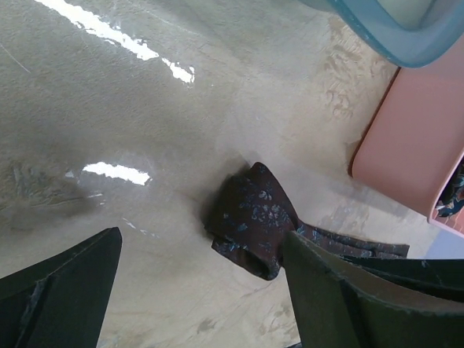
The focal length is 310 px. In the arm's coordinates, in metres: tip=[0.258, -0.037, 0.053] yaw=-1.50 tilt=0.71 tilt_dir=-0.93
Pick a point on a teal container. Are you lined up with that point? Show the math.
Teal container: pixel (410, 27)
Going straight down, the gripper lands at: (156, 195)
Offset right in the image ≈ 0.094 m
Offset up in the image ≈ 0.090 m
Image right, in the arm's axes = (cos(yaw), sin(yaw)) = (cos(-1.50), sin(-1.50)) = (0.071, -0.997)
Image up, in the arm's axes = (-sin(yaw), cos(yaw)) = (0.997, 0.071)
Move = offset right × image right + offset up × image up = 0.094 × (0.071, -0.997) + 0.090 × (0.997, 0.071) = (0.096, -0.087) m
Target = tip + move = (0.258, -0.037) + (0.096, -0.087) = (0.354, -0.124) m
Distance to move = √(0.096² + (-0.087)²) = 0.130 m
Lined up (within 0.02 m)? 0.130 ≥ 0.02, so no
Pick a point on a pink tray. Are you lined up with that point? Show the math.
Pink tray: pixel (410, 152)
Going straight down, the gripper lands at: (156, 195)
Offset right in the image ≈ 0.220 m
Offset up in the image ≈ -0.009 m (as if seen from straight overhead; perspective puts the point's pixel above the landing spot)
Image right, in the arm's axes = (cos(yaw), sin(yaw)) = (cos(-1.50), sin(-1.50)) = (0.071, -0.997)
Image up, in the arm's axes = (-sin(yaw), cos(yaw)) = (0.997, 0.071)
Move = offset right × image right + offset up × image up = 0.220 × (0.071, -0.997) + (-0.009) × (0.997, 0.071) = (0.007, -0.220) m
Target = tip + move = (0.258, -0.037) + (0.007, -0.220) = (0.265, -0.257) m
Distance to move = √(0.007² + (-0.220)²) = 0.220 m
Lined up (within 0.02 m)? 0.220 ≥ 0.02, so no
